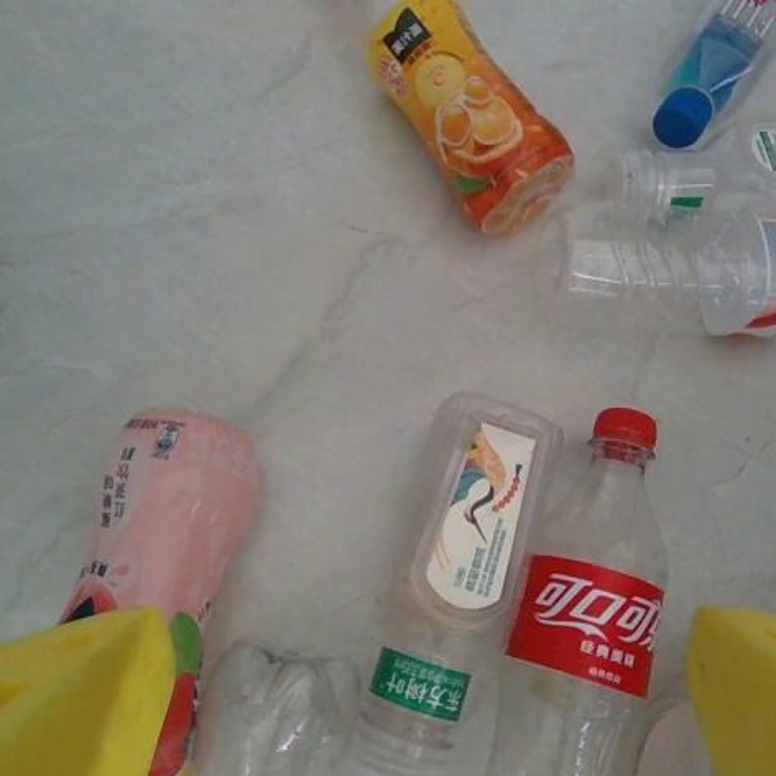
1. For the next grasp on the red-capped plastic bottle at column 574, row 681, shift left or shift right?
right
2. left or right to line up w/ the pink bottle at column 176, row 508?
left
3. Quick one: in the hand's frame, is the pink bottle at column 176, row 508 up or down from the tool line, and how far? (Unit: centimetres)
down 7.8
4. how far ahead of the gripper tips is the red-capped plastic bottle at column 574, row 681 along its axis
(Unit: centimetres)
11.1
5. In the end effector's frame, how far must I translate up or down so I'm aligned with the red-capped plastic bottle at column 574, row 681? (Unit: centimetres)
down 14.0
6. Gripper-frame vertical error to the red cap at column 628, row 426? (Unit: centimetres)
down 7.5
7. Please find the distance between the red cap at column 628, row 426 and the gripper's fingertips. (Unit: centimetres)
23.6
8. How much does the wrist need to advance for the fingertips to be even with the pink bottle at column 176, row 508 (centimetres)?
14.0
